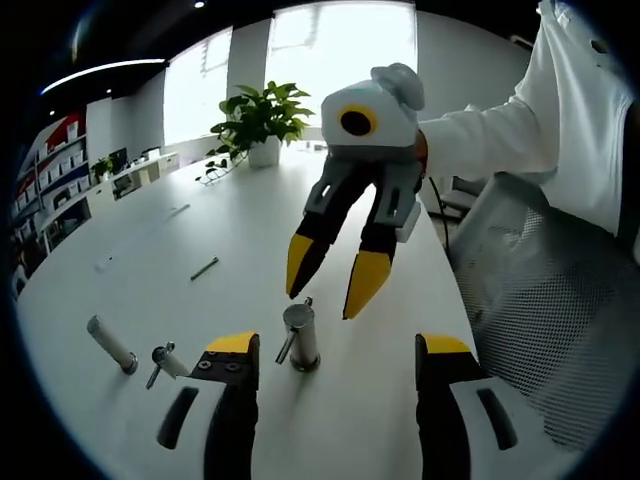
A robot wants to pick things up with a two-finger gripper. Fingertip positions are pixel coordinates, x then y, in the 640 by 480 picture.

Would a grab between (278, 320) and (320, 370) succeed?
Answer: Yes

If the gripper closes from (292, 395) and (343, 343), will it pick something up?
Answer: No

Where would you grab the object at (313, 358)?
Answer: [[258, 342], [344, 337]]

